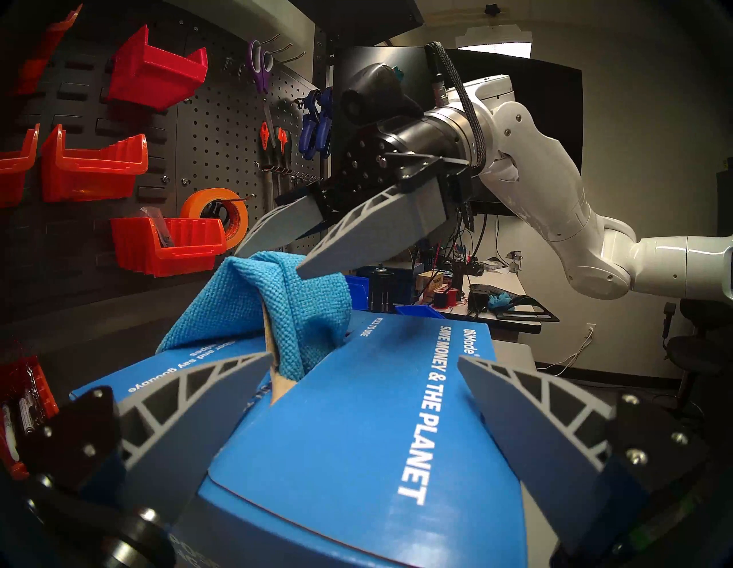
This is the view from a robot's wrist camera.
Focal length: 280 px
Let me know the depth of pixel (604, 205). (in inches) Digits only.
73.1
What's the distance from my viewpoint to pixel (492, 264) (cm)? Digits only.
211.0
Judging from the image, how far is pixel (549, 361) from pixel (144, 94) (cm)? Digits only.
288.7
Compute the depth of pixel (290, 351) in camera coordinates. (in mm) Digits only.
131
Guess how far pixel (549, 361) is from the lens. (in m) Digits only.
2.261
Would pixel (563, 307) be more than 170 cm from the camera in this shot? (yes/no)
Yes
